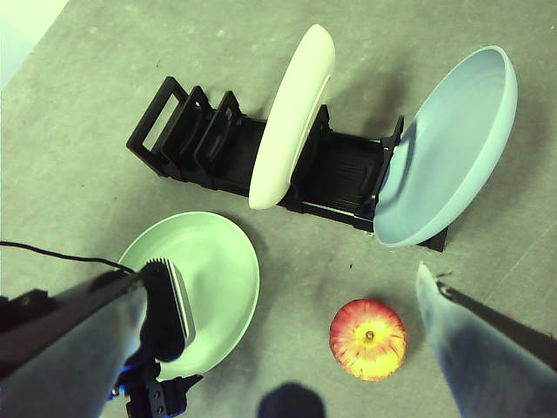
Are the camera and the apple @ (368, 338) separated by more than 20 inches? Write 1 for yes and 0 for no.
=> 0
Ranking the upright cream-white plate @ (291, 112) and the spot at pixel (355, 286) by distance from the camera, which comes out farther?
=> The spot at pixel (355, 286).
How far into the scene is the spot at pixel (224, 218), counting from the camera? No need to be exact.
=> Approximately 19 inches.
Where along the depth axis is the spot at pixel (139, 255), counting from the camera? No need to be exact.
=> Approximately 20 inches.
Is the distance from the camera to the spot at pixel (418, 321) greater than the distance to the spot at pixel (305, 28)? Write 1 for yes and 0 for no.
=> 0
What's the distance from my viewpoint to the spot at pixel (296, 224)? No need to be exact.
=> Approximately 19 inches.
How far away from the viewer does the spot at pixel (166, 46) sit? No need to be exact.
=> Approximately 27 inches.
